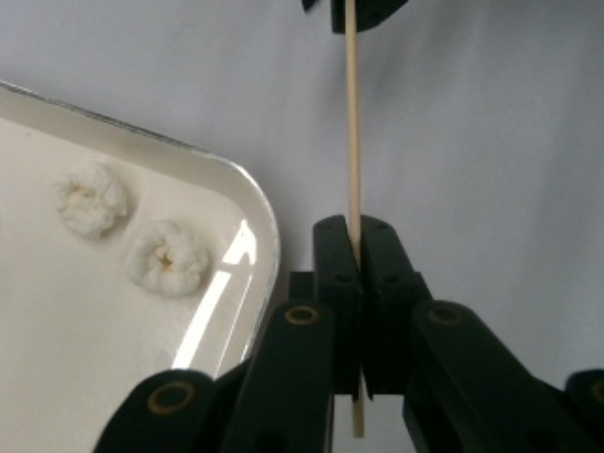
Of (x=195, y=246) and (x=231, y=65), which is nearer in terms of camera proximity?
(x=195, y=246)

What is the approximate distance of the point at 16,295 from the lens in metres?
0.135

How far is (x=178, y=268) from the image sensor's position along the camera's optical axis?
124 mm

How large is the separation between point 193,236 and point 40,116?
0.066m

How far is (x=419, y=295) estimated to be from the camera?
0.248ft

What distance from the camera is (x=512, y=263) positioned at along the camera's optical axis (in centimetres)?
13.1

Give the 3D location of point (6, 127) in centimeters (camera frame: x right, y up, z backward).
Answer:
(-10.3, 3.5, -14.4)

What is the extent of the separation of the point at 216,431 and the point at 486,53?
145 mm

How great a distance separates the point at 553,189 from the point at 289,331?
112 millimetres

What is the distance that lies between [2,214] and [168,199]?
0.189 feet

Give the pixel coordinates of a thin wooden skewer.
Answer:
(355,142)

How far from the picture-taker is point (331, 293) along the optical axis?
0.077 m

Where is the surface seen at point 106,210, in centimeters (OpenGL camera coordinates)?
(-6.1, 0.5, -12.9)

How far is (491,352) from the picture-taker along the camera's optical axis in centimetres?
6.1

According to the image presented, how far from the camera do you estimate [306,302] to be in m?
0.075

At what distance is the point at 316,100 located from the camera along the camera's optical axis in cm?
14.3

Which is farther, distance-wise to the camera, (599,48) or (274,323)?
(599,48)

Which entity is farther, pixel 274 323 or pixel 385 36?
pixel 385 36
